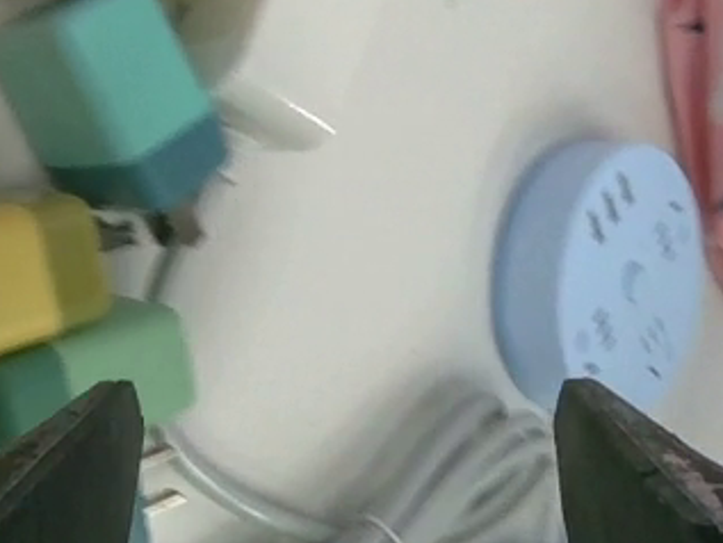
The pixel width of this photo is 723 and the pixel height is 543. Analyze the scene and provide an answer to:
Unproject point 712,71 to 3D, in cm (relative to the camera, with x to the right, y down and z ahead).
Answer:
(14.9, -8.5, 41.7)

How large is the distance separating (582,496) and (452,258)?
8.57 inches

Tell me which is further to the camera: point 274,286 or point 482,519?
point 482,519

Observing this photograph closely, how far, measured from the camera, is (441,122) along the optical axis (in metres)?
0.334

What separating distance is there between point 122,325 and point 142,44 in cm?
5.9

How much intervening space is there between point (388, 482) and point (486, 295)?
0.083m

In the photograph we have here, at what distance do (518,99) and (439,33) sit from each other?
1.94 inches

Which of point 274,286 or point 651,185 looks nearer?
point 274,286

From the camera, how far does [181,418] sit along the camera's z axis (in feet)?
0.884

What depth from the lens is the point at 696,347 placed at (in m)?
0.486

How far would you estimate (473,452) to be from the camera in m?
0.318

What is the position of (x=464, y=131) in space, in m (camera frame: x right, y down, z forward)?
(0.036, -0.049, 0.344)

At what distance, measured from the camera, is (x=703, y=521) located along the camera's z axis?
9.0 centimetres

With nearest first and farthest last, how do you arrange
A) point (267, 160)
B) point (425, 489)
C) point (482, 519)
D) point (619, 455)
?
point (619, 455), point (267, 160), point (425, 489), point (482, 519)

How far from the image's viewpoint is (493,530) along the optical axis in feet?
1.131

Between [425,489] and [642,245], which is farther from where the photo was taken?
[642,245]

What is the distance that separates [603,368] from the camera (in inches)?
14.52

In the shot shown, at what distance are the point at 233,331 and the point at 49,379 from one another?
0.088 meters

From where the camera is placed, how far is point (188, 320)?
268 millimetres

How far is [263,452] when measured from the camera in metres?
0.291

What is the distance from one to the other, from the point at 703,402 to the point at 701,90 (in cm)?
16.3

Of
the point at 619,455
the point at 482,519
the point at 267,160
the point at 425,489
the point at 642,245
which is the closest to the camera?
the point at 619,455

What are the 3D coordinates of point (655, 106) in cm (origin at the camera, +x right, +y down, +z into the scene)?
(13.0, -7.3, 43.6)
